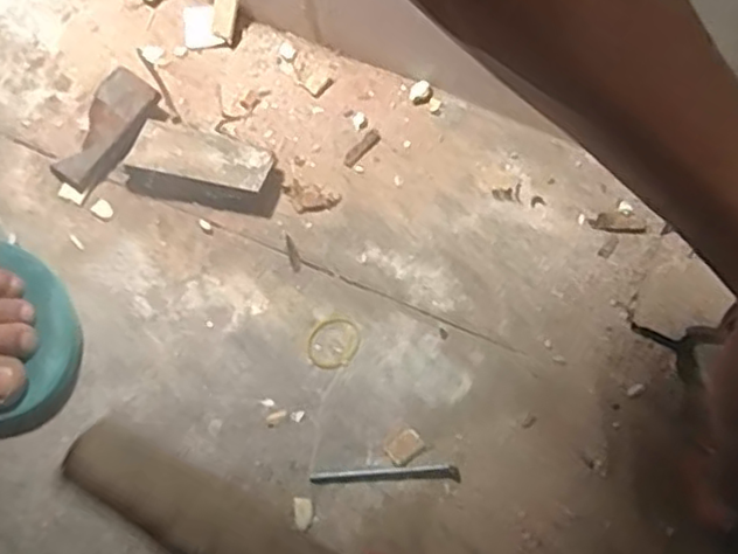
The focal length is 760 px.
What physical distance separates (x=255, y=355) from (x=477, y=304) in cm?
12.9

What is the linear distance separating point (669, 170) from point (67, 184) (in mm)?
363

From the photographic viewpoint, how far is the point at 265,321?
17.22 inches

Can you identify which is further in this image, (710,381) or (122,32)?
(122,32)

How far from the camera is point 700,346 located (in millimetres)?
418

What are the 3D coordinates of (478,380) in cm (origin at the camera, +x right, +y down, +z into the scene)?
(6.0, 5.6, 41.8)

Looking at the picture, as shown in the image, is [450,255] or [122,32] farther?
[122,32]

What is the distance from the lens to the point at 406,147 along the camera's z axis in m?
0.483

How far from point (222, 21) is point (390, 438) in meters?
0.306

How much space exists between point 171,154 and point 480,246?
0.639 feet

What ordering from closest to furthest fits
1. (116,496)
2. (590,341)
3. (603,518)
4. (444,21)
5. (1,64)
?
(444,21), (116,496), (603,518), (590,341), (1,64)

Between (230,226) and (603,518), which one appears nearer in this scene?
(603,518)

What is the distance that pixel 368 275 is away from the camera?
44.8 cm

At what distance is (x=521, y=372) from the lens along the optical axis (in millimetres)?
419

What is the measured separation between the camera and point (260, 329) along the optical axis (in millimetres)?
436

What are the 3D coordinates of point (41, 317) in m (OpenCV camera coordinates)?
(-0.182, 0.022, 0.426)

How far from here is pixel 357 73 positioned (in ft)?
1.674

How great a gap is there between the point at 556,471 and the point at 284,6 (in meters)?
0.338

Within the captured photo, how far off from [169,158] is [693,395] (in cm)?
32.8

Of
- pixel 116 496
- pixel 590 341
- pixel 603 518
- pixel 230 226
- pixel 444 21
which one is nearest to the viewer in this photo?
pixel 444 21

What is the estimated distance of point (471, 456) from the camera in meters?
0.398

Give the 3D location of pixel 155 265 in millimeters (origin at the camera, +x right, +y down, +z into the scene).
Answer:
(-127, -7, 456)

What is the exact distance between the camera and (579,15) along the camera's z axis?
243mm
